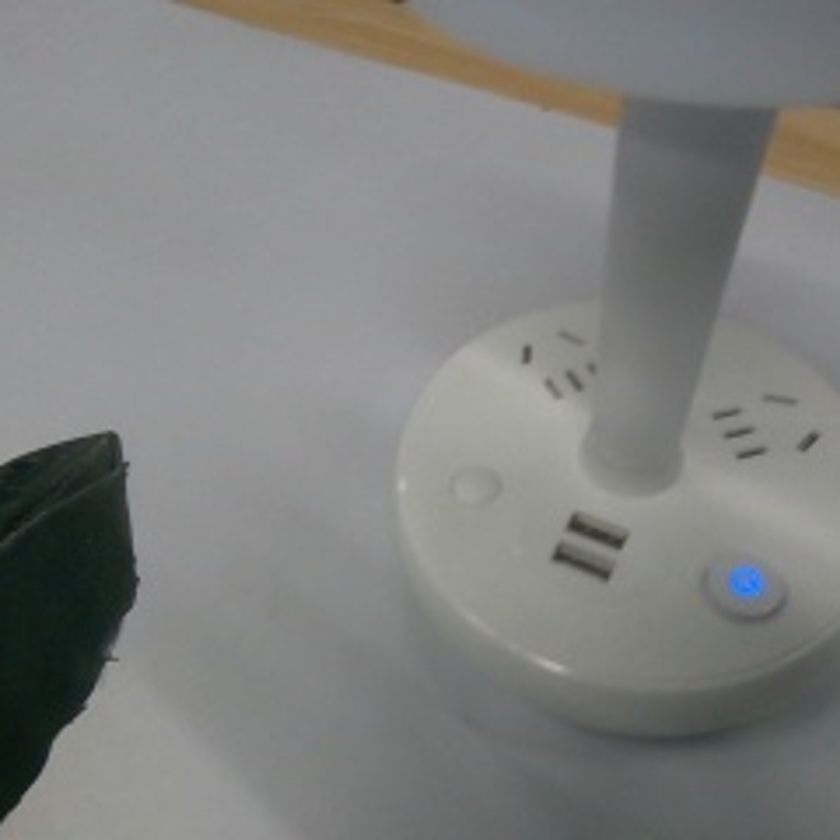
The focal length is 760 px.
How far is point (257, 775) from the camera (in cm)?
17.5
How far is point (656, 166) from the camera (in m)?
0.118
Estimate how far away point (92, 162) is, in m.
0.351
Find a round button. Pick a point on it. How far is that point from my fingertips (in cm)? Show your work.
Where the fingertips would meet: at (482, 463), depth ~ 11.2 cm
Round button: at (747, 582), depth ~ 16.0 cm
Ahead = object depth - fingertip depth = 16.0 - 11.2 = 4.8 cm
Right of the fingertips ~ 6.0 cm
Down from the fingertips ~ 2.8 cm
Total distance = sqrt(ahead**2 + right**2 + down**2) = sqrt(4.8**2 + 6.0**2 + 2.8**2) = 8.2 cm
